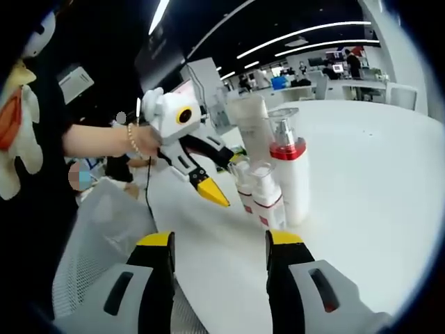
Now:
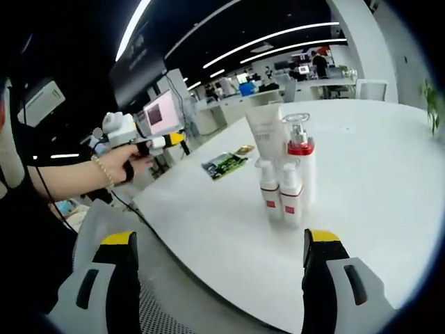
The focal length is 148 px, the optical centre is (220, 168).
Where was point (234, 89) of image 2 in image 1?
[268, 82]
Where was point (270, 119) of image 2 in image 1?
[254, 113]
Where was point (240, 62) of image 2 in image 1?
[275, 55]
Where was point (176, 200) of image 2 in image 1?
[179, 187]
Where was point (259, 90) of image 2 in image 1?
[291, 85]
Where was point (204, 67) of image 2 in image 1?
[237, 57]
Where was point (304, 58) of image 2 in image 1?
[338, 56]
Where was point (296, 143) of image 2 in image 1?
[279, 144]
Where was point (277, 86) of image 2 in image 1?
[309, 83]
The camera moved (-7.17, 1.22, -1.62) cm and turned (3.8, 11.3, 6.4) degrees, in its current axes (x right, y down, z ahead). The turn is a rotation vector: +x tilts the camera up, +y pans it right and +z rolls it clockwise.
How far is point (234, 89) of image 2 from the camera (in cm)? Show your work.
Same point in image 1: (268, 82)
Lens distortion: too large to triangulate
Estimated depth ≈ 422.0 cm
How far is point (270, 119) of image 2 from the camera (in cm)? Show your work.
Same point in image 1: (254, 113)
Lens distortion: small
Without the rotation = (254, 113) rotated by (-3.8, -11.3, -6.4) degrees = (218, 123)
Disparity in x = 218 - 270 = -52 px
Pixels from centre = 218 - 220 = -2 px
Depth = (focal length × move right - pixels from centre × move ahead) / disparity = (148 × (-7.17) - (-2) × (-1.62)) / (-52) = (-1061.16 - 3.24) / (-52) = -1064.4 / (-52) = 20.5 cm
